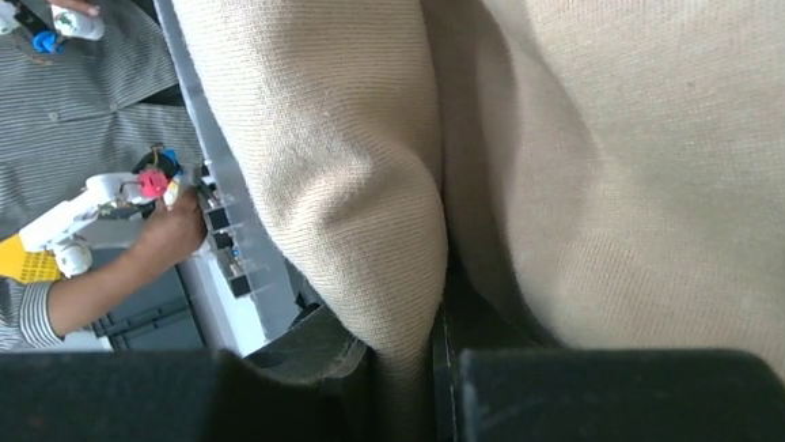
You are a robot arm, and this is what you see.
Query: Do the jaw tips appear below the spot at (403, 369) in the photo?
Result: No.
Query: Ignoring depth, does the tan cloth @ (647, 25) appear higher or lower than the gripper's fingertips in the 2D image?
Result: The tan cloth @ (647, 25) is higher in the 2D image.
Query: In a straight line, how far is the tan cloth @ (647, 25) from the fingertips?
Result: Distance is 9.3 cm.
